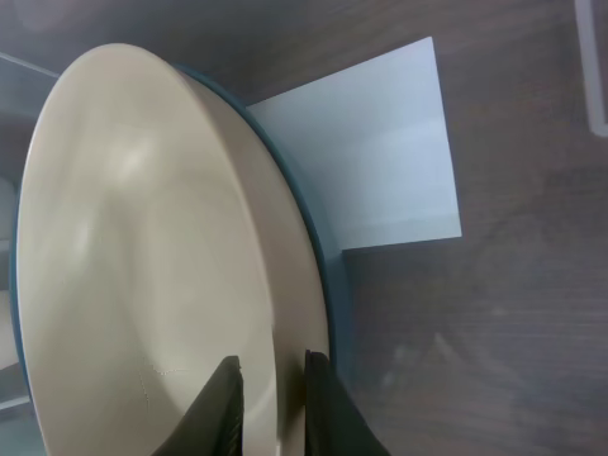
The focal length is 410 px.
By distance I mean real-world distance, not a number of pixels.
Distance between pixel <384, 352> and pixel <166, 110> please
Approx. 0.137 metres.
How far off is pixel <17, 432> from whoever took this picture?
Approx. 0.290 metres.
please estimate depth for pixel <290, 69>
Approx. 0.182 metres.
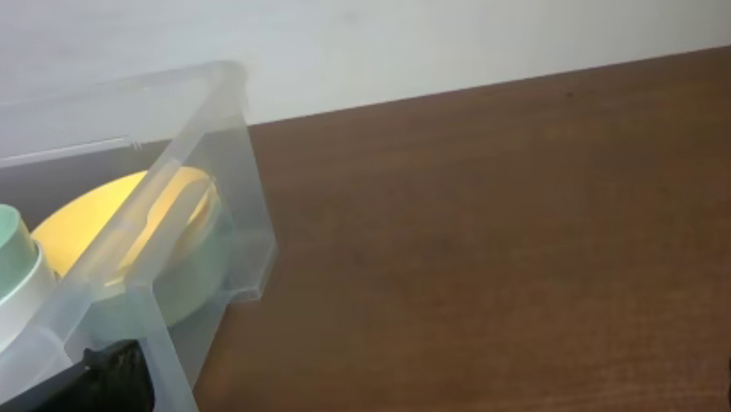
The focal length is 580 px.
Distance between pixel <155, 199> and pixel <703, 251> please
Approx. 0.305 metres.
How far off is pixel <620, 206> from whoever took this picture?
Approx. 0.383 metres.
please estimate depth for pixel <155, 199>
Approx. 0.268 metres.
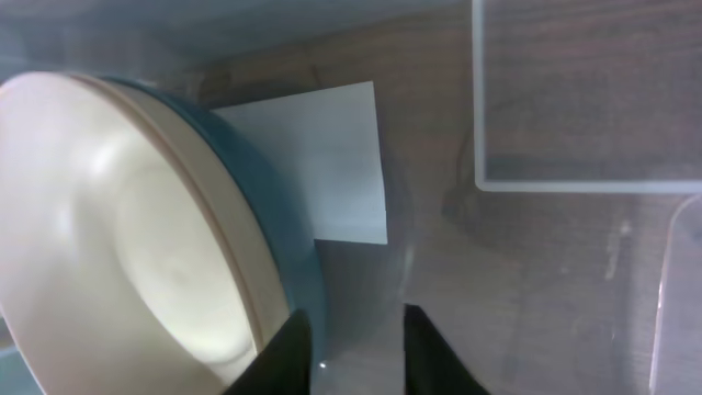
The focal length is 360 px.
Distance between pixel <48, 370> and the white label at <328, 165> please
Approx. 0.208 metres.
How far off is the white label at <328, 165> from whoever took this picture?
Approx. 0.171 metres.
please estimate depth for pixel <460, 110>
Approx. 0.138 metres.
